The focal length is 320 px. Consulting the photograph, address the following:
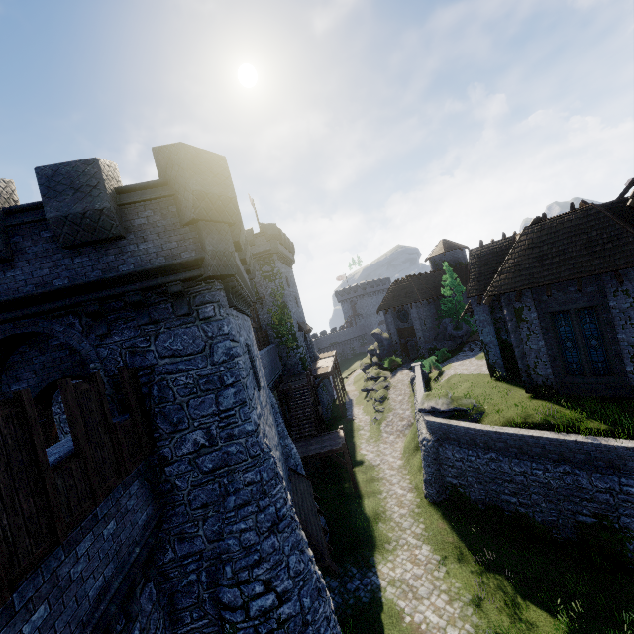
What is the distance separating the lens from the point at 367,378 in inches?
1609

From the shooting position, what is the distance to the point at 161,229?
26.0ft

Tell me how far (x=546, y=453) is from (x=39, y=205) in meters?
19.2

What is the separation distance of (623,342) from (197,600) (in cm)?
1879

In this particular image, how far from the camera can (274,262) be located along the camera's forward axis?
35.8 m

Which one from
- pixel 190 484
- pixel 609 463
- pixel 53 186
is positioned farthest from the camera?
pixel 609 463

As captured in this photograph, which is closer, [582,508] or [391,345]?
[582,508]

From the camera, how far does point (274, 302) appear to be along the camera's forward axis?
118 ft

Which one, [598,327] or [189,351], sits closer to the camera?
[189,351]

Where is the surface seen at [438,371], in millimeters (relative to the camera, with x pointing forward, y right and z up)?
(30250, 11580, -5246)

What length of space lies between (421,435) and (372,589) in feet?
27.0

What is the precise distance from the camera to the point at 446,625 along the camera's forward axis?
38.2 feet

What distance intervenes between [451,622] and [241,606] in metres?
8.80

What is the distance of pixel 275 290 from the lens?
35.8 metres

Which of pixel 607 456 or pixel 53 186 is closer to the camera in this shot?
pixel 53 186

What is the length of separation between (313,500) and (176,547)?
768cm

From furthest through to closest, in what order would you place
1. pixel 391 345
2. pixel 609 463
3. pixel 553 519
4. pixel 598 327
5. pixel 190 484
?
1. pixel 391 345
2. pixel 598 327
3. pixel 553 519
4. pixel 609 463
5. pixel 190 484

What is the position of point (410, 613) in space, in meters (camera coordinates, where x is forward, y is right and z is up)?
(12.42, 3.67, -11.63)

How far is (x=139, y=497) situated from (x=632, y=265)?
1920 cm

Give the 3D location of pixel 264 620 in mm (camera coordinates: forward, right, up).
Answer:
(7844, -1287, -7513)

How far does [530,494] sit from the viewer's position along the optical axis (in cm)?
1358

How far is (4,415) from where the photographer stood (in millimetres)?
4094

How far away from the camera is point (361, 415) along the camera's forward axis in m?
34.3
